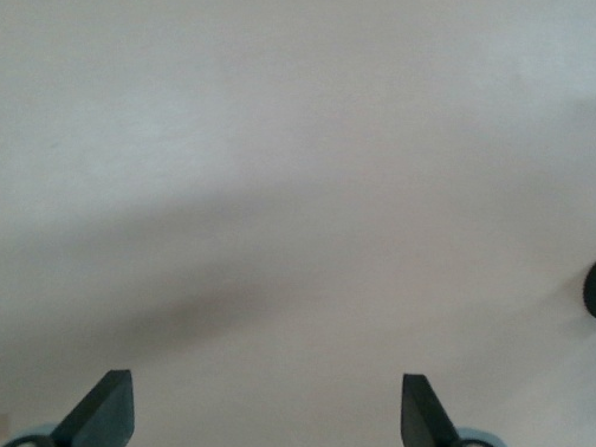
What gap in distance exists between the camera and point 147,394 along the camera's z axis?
455mm

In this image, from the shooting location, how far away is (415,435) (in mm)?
130

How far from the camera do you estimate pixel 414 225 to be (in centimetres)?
52.6

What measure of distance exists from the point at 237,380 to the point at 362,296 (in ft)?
0.533

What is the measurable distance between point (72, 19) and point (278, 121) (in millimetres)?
208

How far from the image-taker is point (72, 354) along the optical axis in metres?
0.432

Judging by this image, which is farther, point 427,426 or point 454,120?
point 454,120

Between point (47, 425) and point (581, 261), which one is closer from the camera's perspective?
point (47, 425)

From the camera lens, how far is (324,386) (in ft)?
1.681

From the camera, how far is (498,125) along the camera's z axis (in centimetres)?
54.8

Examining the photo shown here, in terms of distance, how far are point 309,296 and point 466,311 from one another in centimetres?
20.6

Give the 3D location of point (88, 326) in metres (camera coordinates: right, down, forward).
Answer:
(-0.198, 0.098, 0.434)

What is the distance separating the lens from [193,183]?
1.473ft

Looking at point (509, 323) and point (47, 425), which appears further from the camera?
point (509, 323)

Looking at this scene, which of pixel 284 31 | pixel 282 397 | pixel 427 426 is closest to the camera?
pixel 427 426

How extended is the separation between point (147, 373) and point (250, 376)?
0.104m

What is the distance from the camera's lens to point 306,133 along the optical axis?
0.478 m

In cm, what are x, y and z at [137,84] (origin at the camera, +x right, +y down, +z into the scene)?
(-15.0, -13.0, 42.5)

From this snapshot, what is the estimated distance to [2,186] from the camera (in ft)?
1.316

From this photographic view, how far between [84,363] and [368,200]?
330 millimetres

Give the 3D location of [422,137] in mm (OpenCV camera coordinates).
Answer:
(142, -98, 518)

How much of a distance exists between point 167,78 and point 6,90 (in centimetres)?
13.7

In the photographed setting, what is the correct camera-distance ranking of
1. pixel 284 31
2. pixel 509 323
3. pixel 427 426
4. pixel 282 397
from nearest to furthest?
pixel 427 426, pixel 284 31, pixel 282 397, pixel 509 323
